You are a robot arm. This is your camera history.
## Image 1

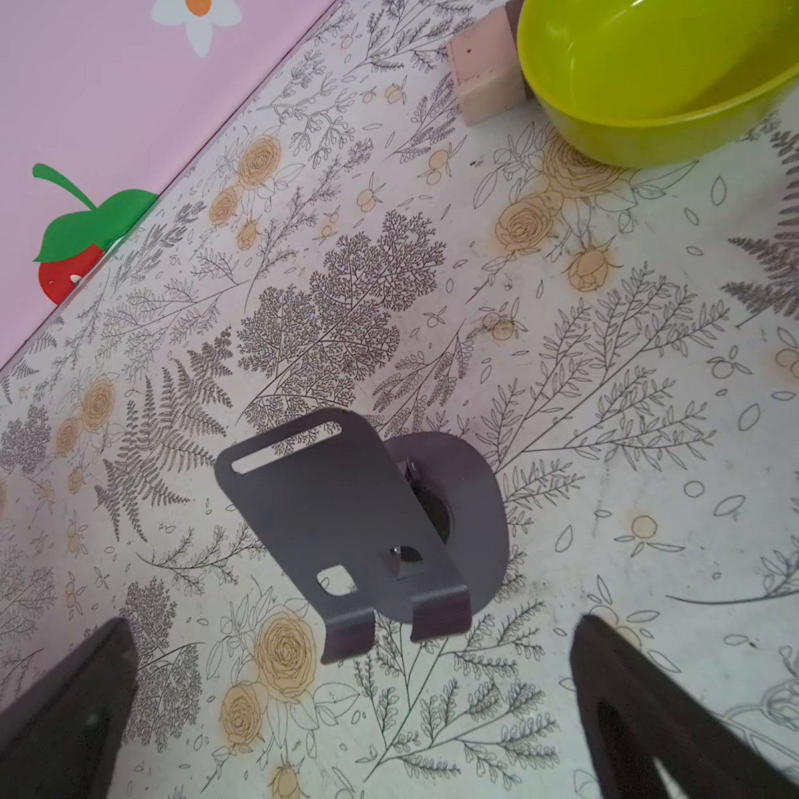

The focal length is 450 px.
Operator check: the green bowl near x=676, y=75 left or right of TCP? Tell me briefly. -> Right for the green bowl near x=676, y=75.
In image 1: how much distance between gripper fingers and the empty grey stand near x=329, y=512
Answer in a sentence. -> It measures 55 millimeters.
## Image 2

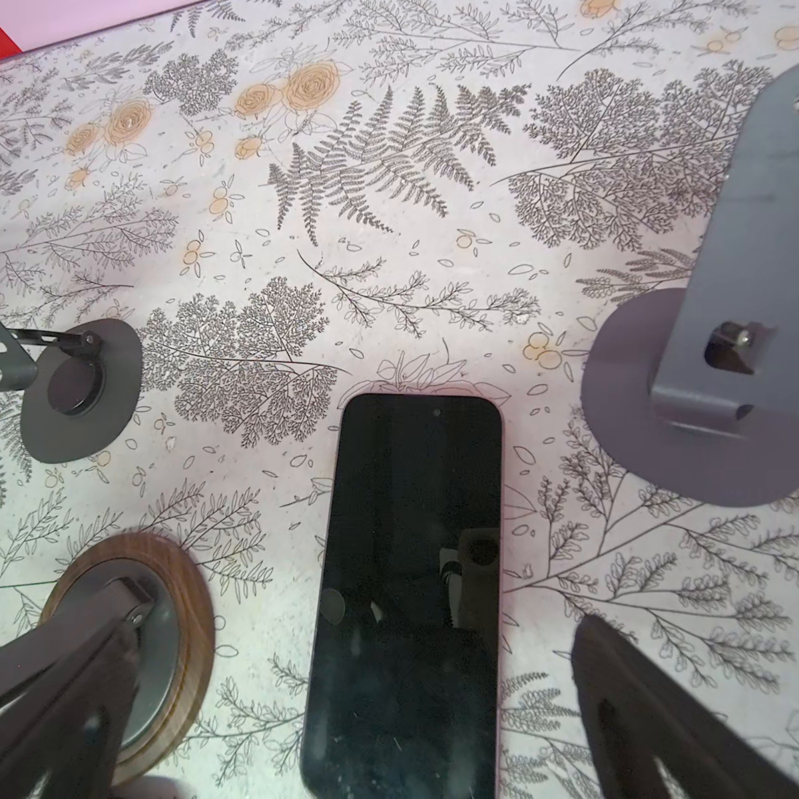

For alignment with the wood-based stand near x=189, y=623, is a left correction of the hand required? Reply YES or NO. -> YES.
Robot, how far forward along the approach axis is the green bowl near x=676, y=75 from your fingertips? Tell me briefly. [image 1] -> 174 millimeters more.
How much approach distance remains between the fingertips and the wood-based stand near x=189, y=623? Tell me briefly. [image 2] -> Roughly 70 millimeters.
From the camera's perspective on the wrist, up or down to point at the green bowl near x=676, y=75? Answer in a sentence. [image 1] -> The answer is up.
